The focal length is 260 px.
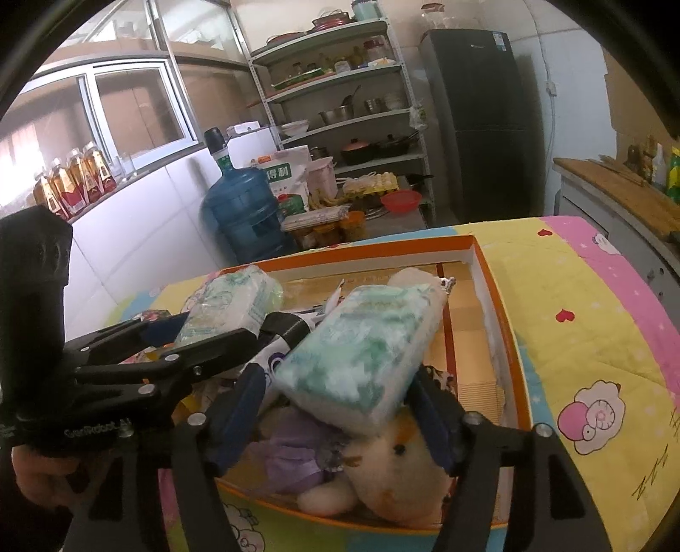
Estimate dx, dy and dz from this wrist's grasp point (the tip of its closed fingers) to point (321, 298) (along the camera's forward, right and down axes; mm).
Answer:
(129, -16, -34)

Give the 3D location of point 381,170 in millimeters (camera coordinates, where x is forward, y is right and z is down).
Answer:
(1781, 333, -951)

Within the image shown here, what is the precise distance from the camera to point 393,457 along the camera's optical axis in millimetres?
86

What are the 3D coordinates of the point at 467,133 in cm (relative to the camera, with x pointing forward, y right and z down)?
(125.6, 82.1, -103.1)

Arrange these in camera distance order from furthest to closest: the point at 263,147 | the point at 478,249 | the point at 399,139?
the point at 399,139, the point at 263,147, the point at 478,249

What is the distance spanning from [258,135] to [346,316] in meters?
1.713

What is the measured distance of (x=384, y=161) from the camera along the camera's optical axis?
1654 millimetres

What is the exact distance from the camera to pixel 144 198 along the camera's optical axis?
2.036ft

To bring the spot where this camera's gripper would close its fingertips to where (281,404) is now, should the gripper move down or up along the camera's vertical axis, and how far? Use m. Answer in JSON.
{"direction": "down", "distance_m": 0.021}

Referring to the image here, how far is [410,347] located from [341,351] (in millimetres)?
28

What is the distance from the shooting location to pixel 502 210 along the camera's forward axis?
1.549 m

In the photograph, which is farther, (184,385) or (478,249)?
(478,249)

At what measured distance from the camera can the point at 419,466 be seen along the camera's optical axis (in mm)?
84

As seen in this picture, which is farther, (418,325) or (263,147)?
(263,147)

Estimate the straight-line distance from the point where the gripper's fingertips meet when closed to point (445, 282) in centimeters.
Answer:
10.3

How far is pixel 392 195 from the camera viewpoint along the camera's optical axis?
3.672ft

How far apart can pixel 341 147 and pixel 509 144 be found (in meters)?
1.278

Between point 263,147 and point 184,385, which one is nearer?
point 184,385

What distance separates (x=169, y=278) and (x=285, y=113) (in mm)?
1752

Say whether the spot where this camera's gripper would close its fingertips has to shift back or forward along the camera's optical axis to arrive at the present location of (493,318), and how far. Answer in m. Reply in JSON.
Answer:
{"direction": "forward", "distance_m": 0.034}

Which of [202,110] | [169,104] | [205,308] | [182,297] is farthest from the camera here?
[202,110]

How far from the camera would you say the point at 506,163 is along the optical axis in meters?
1.327

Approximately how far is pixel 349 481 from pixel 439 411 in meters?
0.055

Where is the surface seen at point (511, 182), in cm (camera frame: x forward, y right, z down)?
(140.8, 123.0, -80.2)

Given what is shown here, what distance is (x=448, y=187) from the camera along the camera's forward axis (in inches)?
73.26

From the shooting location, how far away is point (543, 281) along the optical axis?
0.614 ft

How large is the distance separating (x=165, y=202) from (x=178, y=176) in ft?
0.464
